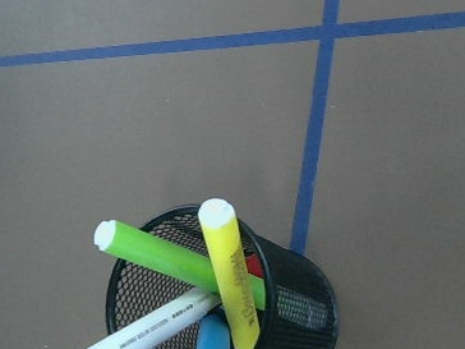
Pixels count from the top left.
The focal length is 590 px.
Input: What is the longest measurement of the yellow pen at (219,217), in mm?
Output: 68 mm.
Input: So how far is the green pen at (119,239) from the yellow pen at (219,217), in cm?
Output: 4 cm.
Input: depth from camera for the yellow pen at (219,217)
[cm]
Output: 23 cm.
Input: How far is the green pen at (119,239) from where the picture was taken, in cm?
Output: 25 cm.
